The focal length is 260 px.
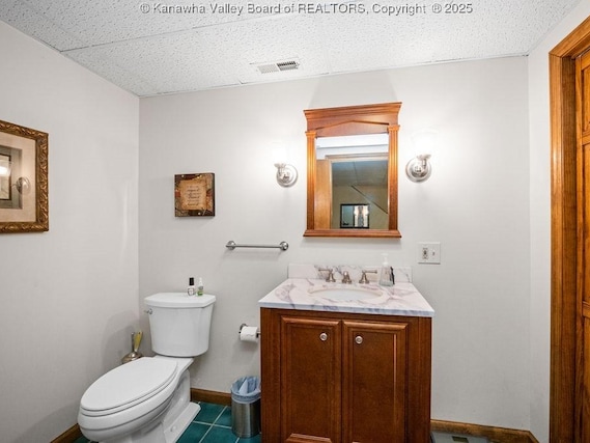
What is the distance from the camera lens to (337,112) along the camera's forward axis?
1721 mm

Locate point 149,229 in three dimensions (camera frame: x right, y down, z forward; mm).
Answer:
(-1099, 63, 2066)

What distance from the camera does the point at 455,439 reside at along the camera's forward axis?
4.89 feet

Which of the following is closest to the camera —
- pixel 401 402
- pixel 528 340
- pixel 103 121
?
pixel 401 402

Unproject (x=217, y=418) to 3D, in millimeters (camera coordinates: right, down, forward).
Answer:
(-505, 1293, 1761)

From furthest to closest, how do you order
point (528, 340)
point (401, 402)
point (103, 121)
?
point (103, 121) > point (528, 340) > point (401, 402)

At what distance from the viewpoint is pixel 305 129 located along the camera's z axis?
1795 millimetres

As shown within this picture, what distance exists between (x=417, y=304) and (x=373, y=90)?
1.33 m

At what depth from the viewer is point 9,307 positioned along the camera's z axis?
1.36 meters

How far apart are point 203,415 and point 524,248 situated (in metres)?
2.27

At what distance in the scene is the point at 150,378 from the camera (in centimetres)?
138

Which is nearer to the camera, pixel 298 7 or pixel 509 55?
pixel 298 7

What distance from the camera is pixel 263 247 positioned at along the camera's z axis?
5.99 ft

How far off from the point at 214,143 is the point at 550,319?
2.26 meters

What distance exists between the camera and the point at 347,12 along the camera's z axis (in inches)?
48.6

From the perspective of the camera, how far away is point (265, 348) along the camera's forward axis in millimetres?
1332

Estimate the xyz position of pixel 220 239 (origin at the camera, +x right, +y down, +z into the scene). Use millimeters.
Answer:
(-532, 127, 1932)

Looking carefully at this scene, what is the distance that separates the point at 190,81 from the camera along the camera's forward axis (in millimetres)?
1868

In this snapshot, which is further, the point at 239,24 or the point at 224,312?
the point at 224,312

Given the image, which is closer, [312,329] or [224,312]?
[312,329]

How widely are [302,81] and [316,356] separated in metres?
1.69

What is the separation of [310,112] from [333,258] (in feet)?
3.22

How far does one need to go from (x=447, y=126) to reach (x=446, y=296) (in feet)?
3.43
